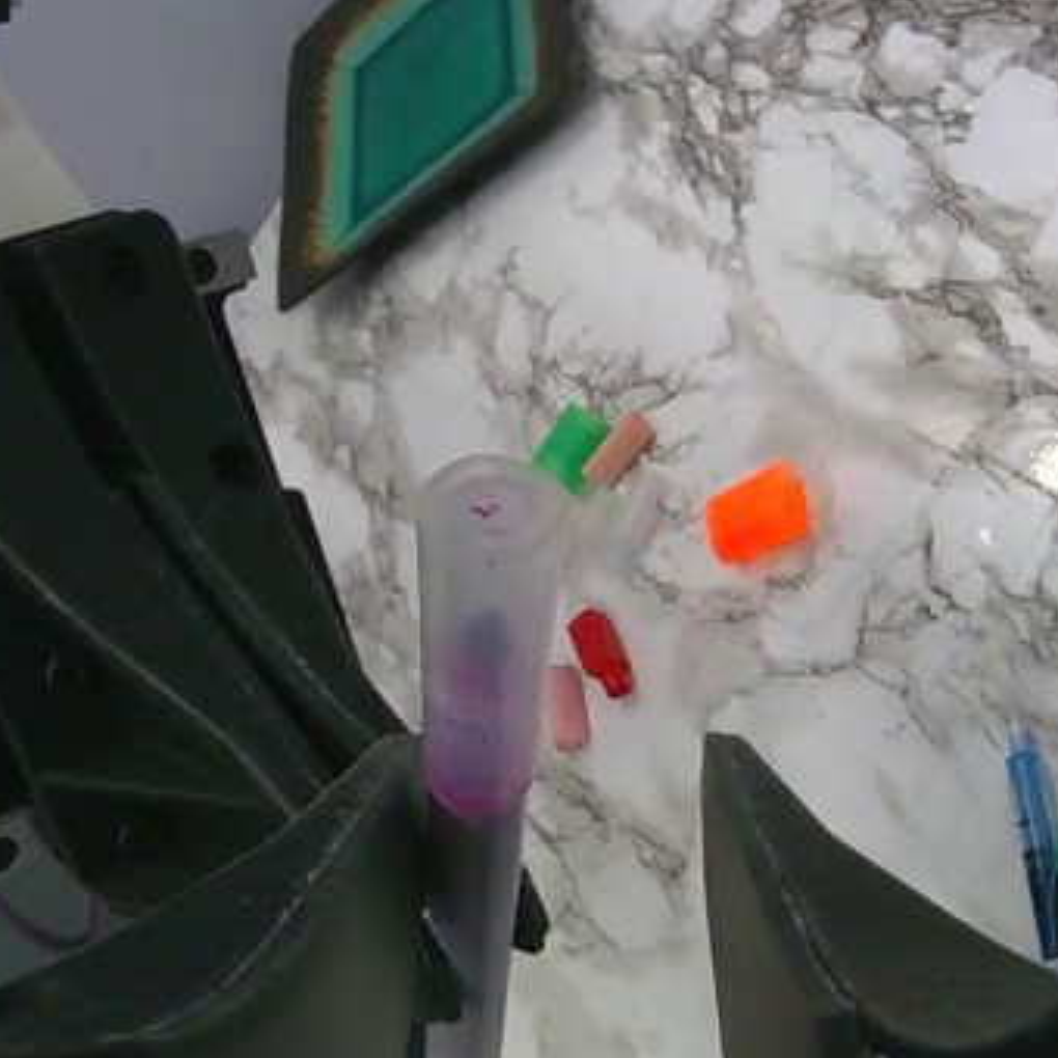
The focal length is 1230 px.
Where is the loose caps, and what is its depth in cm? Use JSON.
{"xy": [757, 511], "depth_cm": 39.5}
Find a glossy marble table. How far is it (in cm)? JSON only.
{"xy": [1012, 253], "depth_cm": 37.7}
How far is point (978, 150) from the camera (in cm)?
39.8
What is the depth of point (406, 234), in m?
0.626
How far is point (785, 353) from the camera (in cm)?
42.8
